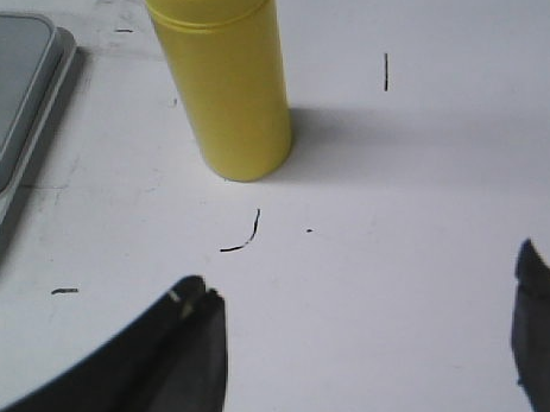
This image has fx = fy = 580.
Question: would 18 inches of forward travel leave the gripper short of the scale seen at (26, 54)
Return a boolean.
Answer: False

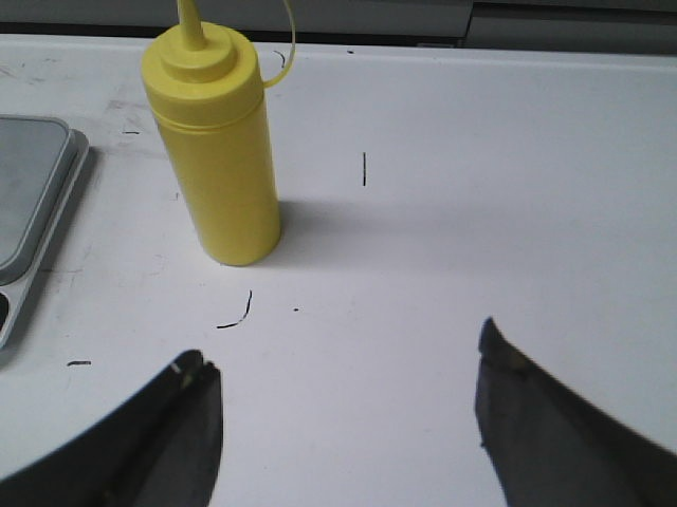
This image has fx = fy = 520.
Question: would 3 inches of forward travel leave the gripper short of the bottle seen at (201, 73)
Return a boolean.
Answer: True

